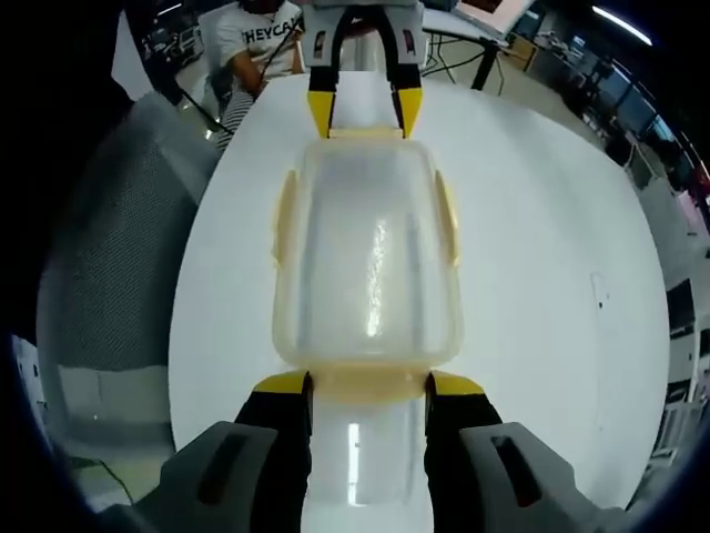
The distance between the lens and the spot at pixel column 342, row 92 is 13 inches.
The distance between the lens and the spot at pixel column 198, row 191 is 11 inches.
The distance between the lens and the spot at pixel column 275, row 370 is 8 inches.
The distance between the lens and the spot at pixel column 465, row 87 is 15 inches.
